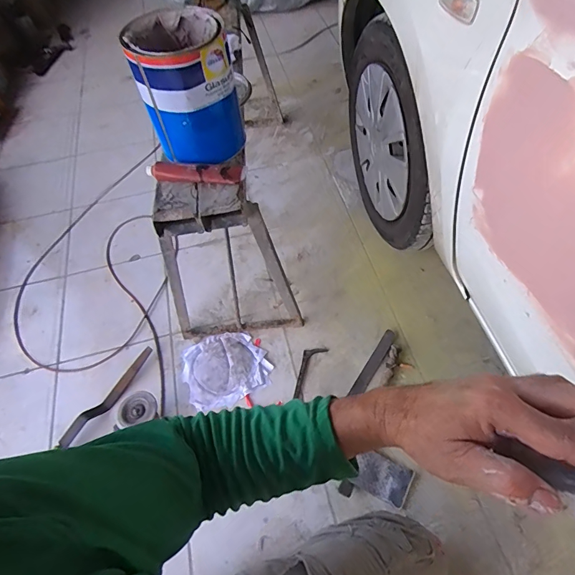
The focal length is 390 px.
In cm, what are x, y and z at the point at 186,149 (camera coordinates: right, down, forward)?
(-19.4, -26.7, 78.9)

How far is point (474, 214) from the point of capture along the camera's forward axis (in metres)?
0.63

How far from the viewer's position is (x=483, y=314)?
70.5 cm

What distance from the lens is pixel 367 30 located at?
974mm

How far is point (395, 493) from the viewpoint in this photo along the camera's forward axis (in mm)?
818

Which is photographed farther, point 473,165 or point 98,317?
point 98,317

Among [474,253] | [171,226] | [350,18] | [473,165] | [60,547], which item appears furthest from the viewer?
[350,18]

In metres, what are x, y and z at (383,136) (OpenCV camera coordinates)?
(0.247, -0.382, 1.005)

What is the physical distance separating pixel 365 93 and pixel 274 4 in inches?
61.47

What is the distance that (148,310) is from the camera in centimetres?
118.9

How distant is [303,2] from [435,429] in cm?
259.6

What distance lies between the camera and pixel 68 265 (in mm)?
1384

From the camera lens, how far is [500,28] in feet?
1.59

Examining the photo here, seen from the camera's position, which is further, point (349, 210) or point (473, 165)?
point (349, 210)

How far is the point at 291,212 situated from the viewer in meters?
1.40

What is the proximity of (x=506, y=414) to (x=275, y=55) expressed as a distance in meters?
2.19

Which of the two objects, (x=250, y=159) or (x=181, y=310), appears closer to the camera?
(x=181, y=310)

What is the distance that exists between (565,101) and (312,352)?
0.77 m

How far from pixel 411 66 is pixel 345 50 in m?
0.57

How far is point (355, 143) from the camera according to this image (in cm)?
129.0

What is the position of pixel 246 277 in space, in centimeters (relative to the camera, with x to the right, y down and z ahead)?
(-12.4, -2.8, 122.0)

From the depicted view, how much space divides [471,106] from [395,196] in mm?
456

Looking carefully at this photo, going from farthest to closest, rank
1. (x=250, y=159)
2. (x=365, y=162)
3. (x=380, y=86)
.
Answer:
(x=250, y=159) → (x=365, y=162) → (x=380, y=86)
